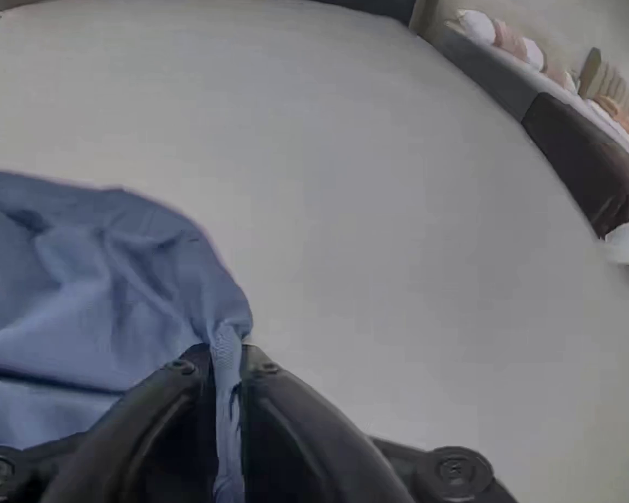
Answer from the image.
**depth of point (411,138)
Use inches.**
12.8

**depth of point (334,137)
Use inches.**
11.2

**depth of point (333,294)
Use inches.**
7.2

**depth of point (415,116)
Use inches.**
14.6

**depth of point (57,269)
Use inches.**
4.8

